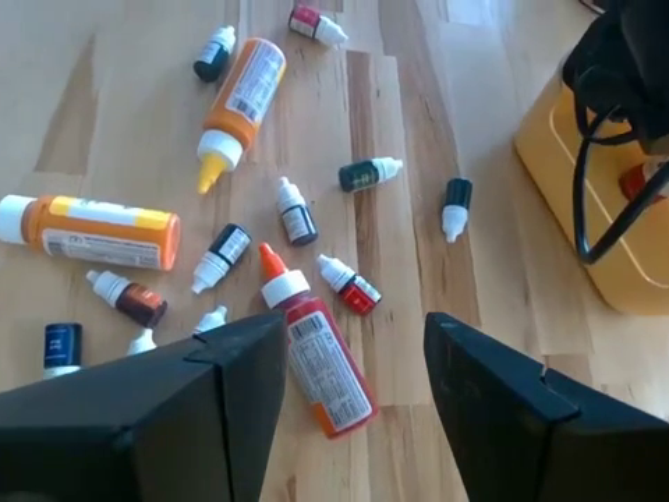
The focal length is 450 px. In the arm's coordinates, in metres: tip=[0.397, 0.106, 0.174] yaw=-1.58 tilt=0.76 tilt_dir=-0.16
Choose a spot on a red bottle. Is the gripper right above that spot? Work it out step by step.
Red bottle: at (321, 361)
Going straight down, the gripper lands at: (292, 395)
Gap right in the image ~ 0.013 m
Gap up in the image ~ 0.016 m
Image right, in the arm's axes = (cos(yaw), sin(yaw)) = (cos(-1.58), sin(-1.58)) = (-0.009, -1.000)
Image up, in the arm's axes = (-sin(yaw), cos(yaw)) = (1.000, -0.009)
Move = gap right * image right + gap up * image up = 0.013 * (-0.009, -1.000) + 0.016 * (1.000, -0.009) = (0.016, -0.013) m
Goal = tip + move = (0.397, 0.106) + (0.016, -0.013) = (0.413, 0.093) m
Distance to move = sqrt(0.016**2 + (-0.013)**2) = 0.021 m
Lined up (within 0.02 m)? 0.021 >= 0.02, so no
